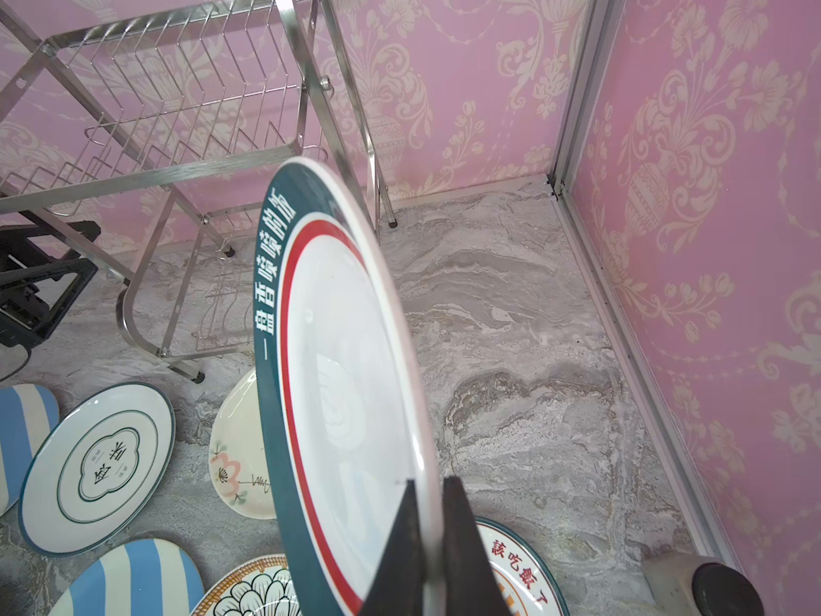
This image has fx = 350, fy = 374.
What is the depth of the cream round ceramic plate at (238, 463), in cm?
43.3
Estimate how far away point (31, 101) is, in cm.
47.0
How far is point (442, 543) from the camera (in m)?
0.07
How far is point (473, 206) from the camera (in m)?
0.64
